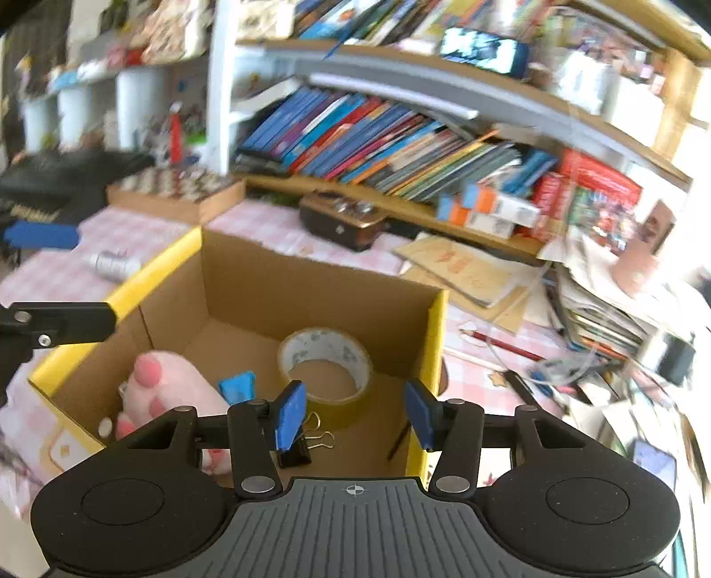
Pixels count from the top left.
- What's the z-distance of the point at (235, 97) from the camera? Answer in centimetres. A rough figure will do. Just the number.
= 55
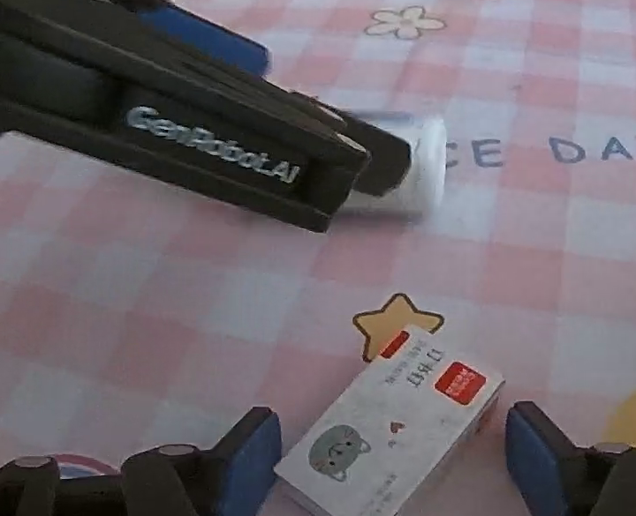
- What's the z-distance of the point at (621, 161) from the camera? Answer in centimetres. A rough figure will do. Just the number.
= 23
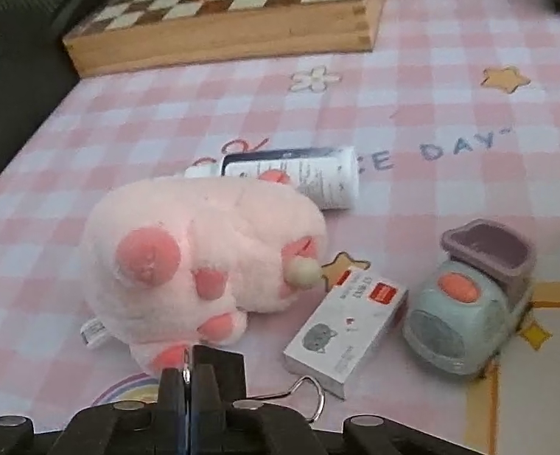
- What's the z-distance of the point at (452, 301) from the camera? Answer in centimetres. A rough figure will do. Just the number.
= 20
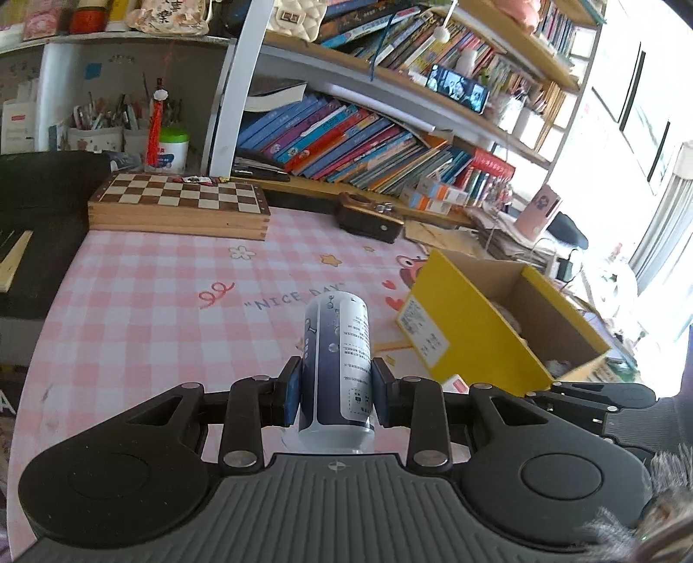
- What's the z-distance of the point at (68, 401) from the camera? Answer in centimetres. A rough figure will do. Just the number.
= 19
